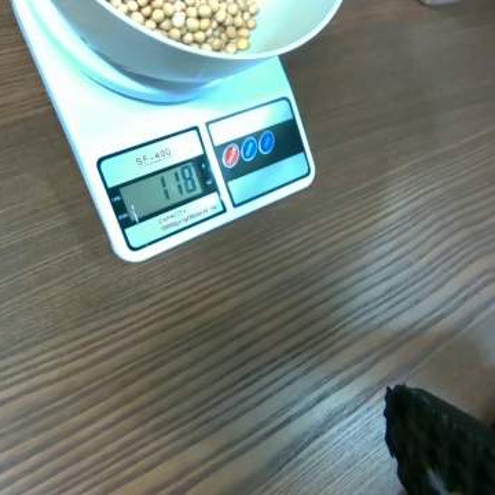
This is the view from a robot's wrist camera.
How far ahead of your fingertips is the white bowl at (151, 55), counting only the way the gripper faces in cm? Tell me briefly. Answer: About 14.0 centimeters.
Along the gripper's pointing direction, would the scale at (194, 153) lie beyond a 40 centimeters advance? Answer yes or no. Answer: no
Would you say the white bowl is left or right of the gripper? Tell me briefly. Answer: Going by the photo, left.
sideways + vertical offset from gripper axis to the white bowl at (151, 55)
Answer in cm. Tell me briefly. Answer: Shift 1.6 centimeters to the left and 6.2 centimeters up.
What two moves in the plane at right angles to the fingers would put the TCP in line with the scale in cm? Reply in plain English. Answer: Needs 0.3 centimeters to the right and 0.6 centimeters up to point at the scale.
